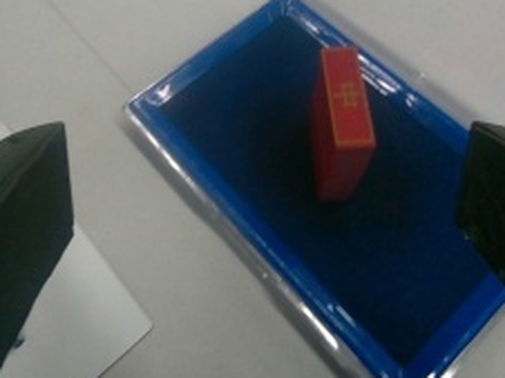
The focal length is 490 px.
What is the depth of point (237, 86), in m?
0.185
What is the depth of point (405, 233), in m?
0.154
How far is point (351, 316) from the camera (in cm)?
14.3
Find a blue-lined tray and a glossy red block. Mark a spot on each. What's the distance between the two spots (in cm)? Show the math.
Blue-lined tray: at (273, 222), depth: about 15.8 cm
Glossy red block: at (340, 121), depth: about 12.8 cm
Gap across the image: about 3.6 cm
Depth gap = 15.8 - 12.8 = 3.0 cm
Distance = sqrt(gap across the image^2 + depth gap^2) = sqrt(3.6^2 + 3.0^2) = 4.7 cm
